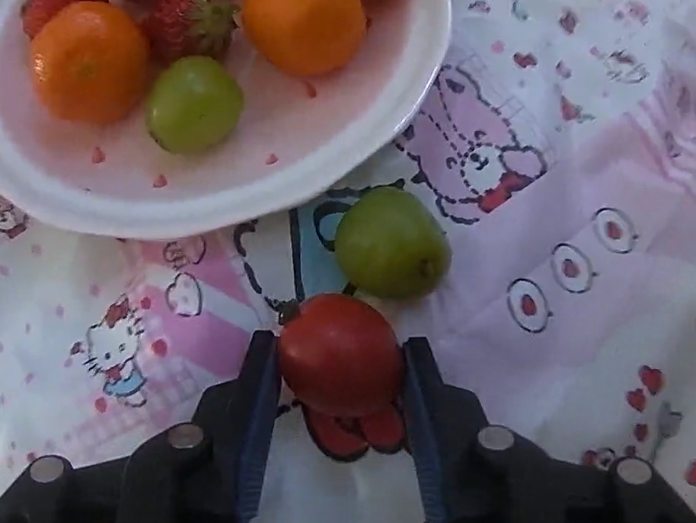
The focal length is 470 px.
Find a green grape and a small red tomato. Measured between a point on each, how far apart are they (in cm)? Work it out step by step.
Green grape: at (193, 107), depth ≈ 13.8 cm
Small red tomato: at (341, 358), depth ≈ 10.8 cm
Gap across the image ≈ 8.2 cm
Depth gap = 13.8 - 10.8 = 3.0 cm
Straight-line distance = √(gap across the image² + depth gap²) = √(8.2² + 3.0²) = 8.7 cm
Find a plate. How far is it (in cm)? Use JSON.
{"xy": [83, 179], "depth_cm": 14.0}
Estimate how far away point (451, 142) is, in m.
0.158
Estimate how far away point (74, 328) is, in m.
0.135
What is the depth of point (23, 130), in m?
0.143
